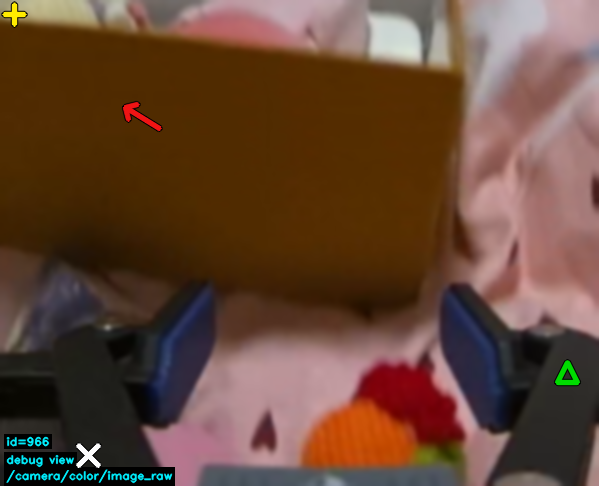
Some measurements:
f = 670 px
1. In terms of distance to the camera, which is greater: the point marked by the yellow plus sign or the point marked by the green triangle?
point marked by the yellow plus sign
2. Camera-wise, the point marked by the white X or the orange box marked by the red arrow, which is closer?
point marked by the white X
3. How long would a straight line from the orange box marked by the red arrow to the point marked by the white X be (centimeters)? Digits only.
17.0
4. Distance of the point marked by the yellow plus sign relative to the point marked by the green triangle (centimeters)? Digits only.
25.1
